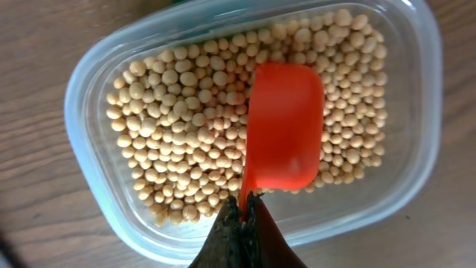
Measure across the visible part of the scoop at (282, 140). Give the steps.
Actual span ~ 5.6 cm
Edge pixels: (278, 188), (291, 64)
Span in pixels = sqrt((291 - 278)**2 + (188 - 64)**2) = 125 px
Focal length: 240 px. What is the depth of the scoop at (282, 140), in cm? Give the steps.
Depth = focal length * actual span / span in pixels = 240 * 5.6 / 125 = 10.8 cm
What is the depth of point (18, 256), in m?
0.198
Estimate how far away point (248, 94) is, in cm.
12.0
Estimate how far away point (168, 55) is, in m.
0.108
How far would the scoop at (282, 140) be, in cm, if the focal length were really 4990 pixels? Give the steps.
Depth = focal length * actual span / span in pixels = 4990 * 5.6 / 125 = 223.6 cm
